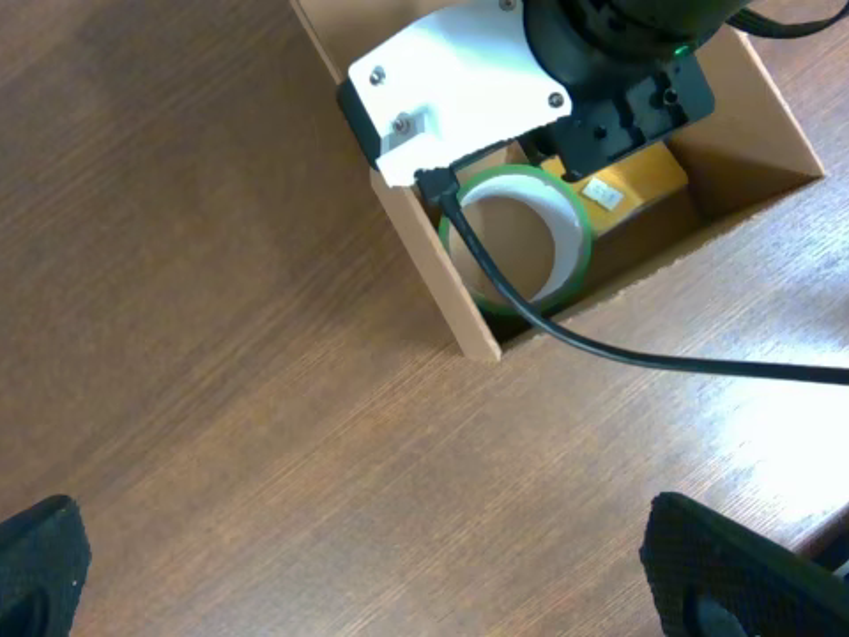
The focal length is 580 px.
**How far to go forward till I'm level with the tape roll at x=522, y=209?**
About 288 mm.

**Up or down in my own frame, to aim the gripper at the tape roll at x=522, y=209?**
Down.

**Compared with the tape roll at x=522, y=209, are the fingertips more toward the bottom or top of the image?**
Bottom.

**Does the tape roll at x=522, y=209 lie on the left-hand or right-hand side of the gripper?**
Right.

